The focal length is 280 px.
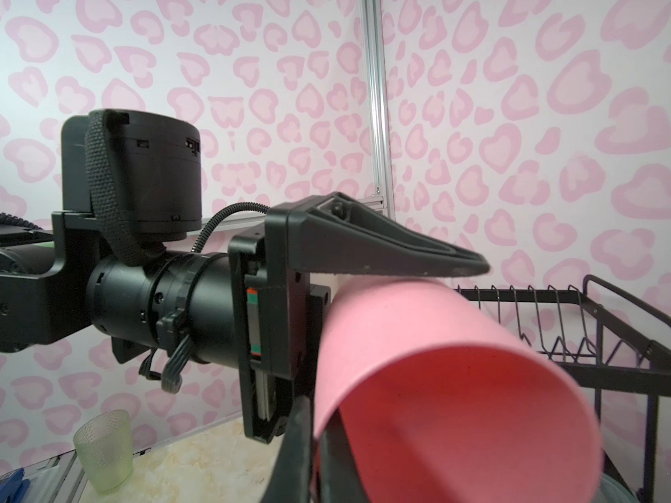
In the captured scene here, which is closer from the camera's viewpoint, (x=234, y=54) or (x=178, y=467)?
(x=178, y=467)

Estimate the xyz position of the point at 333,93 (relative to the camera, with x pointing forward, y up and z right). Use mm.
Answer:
(708, 370, -9)

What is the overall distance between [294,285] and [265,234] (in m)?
0.023

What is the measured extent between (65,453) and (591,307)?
3.017 ft

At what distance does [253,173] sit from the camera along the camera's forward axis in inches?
25.15

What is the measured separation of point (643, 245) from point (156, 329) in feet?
1.763

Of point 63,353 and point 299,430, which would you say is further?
point 63,353

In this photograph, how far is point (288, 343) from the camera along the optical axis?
113 millimetres

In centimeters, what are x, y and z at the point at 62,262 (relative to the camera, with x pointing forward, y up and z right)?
(14.1, -0.5, -15.0)

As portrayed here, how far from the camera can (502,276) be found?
547mm

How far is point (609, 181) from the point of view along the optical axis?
40.3cm

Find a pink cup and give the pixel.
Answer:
(456, 370)

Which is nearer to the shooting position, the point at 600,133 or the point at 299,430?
the point at 299,430

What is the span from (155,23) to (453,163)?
2.137 ft

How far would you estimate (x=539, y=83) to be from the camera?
458 mm

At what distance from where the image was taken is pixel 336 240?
0.341 ft

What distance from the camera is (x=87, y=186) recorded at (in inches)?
5.68

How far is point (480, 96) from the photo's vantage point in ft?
1.766
